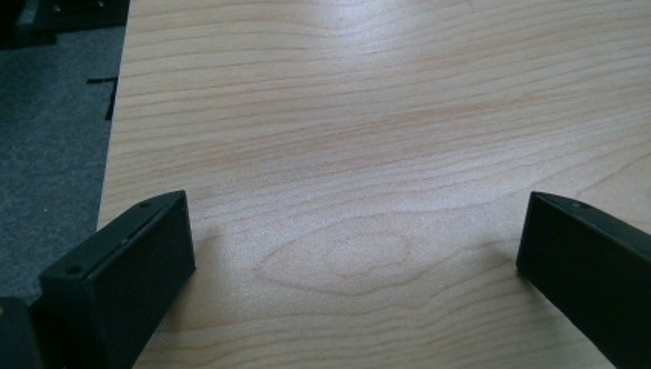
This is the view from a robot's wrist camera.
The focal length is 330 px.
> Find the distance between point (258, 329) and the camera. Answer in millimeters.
122
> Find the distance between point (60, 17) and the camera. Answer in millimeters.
1107
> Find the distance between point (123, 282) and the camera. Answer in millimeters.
69
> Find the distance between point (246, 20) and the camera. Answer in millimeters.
186
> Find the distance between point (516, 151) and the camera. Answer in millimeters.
153
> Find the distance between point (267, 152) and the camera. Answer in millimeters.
151
